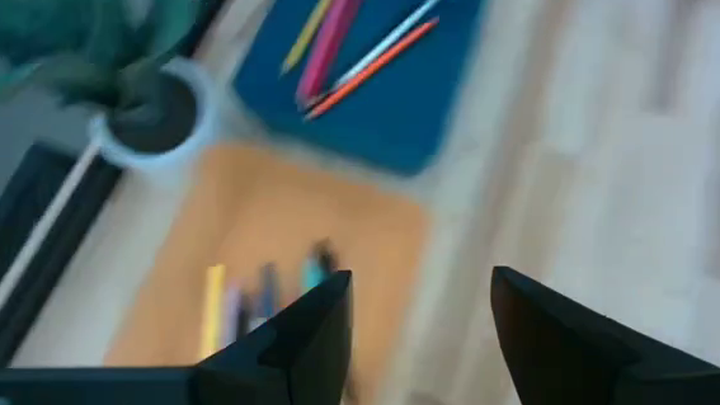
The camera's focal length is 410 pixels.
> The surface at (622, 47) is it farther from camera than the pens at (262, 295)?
Yes.
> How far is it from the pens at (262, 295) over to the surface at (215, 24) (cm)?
About 28.8 cm.
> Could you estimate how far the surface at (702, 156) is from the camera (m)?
About 0.392 m.
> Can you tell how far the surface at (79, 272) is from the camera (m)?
About 0.370 m.
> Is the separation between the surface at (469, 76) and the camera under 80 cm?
Yes.
